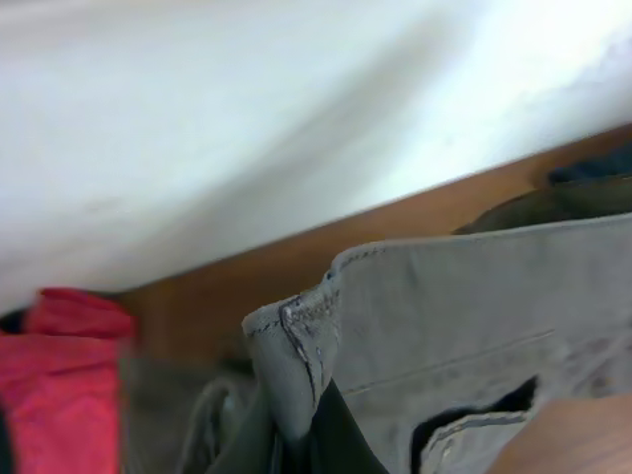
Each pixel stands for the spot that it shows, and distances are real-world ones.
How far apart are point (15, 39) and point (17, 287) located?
0.312 metres

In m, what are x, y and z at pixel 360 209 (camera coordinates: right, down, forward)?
(0.066, -0.042, 0.653)

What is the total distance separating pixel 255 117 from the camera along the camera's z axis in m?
0.434

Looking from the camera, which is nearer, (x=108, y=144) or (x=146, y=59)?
(x=146, y=59)

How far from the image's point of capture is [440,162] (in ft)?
2.097

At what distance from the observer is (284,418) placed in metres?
0.069

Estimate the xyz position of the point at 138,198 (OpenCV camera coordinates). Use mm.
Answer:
(-190, -41, 456)

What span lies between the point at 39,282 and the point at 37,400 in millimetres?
134

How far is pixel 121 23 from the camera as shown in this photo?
0.312m

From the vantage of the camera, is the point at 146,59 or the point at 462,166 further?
the point at 462,166

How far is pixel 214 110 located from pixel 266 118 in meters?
0.057

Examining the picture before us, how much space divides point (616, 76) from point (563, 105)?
85 millimetres

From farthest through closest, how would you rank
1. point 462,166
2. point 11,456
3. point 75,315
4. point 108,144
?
1. point 462,166
2. point 75,315
3. point 11,456
4. point 108,144

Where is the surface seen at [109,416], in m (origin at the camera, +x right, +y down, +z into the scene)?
(-0.233, 0.203, 0.477)

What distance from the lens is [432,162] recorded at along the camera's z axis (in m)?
0.631

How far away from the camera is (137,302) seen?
0.568 m

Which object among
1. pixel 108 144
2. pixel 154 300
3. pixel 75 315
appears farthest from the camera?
pixel 154 300

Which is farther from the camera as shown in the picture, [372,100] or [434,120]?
[434,120]

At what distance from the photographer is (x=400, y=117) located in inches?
20.67

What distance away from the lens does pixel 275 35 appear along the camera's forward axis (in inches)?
14.62

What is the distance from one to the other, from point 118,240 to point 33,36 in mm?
250

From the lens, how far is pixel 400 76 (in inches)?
18.52

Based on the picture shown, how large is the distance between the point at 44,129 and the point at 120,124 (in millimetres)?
60
